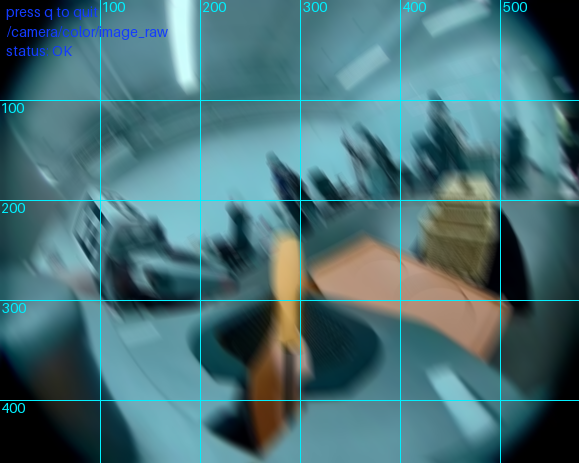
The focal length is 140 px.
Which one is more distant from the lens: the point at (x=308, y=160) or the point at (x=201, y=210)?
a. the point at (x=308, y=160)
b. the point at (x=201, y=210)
a
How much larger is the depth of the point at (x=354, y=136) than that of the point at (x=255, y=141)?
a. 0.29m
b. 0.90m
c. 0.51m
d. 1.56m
b
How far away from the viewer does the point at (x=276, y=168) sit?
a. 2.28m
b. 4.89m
a
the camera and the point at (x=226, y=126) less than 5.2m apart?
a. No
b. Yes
b
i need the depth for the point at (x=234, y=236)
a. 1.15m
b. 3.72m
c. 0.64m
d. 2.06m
d
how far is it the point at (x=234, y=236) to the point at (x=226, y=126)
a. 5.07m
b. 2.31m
b
